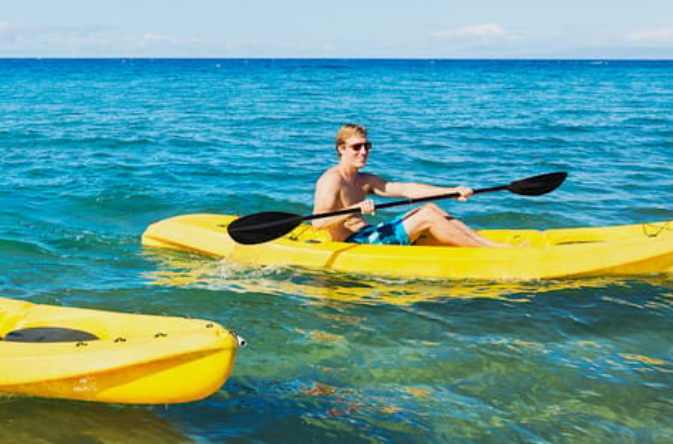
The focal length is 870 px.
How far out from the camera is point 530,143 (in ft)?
66.9

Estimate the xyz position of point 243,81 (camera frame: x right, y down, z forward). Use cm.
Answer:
(-639, -960, 5904)

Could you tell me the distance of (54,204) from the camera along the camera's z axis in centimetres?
1134

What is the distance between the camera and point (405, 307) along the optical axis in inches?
268

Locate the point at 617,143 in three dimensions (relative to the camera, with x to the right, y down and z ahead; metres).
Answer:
(6.20, -1.74, 20.29)

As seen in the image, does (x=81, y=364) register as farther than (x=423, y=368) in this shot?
No

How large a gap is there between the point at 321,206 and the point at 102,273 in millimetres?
2106

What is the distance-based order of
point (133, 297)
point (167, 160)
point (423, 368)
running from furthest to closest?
1. point (167, 160)
2. point (133, 297)
3. point (423, 368)

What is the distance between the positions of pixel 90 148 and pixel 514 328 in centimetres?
1341

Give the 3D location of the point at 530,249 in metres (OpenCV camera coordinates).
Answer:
(1.62, 0.24, 7.60)

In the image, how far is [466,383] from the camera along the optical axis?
211 inches

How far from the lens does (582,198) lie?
503 inches

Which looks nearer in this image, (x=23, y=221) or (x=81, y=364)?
(x=81, y=364)

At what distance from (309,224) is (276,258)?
2.91 ft

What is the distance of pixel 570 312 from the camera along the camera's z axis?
688cm

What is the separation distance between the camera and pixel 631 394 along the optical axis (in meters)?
5.29

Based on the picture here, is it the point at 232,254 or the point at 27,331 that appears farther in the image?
the point at 232,254

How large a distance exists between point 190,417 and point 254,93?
129 ft

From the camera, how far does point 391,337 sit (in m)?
6.13

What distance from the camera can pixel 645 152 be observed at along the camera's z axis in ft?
60.7

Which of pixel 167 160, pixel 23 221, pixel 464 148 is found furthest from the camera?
pixel 464 148

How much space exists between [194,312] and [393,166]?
9729 mm

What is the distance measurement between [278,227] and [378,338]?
6.01ft
